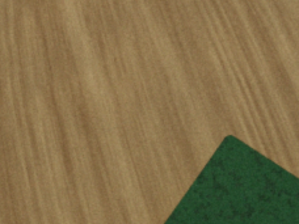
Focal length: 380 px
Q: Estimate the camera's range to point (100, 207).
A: The depth is 0.191 m.
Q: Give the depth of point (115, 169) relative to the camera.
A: Depth: 0.195 m.
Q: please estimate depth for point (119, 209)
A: It's 0.188 m away.
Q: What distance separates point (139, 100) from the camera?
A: Close to 0.202 m.
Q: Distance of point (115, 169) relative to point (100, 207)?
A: Estimated: 0.021 m.
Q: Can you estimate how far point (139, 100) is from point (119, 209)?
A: roughly 0.057 m
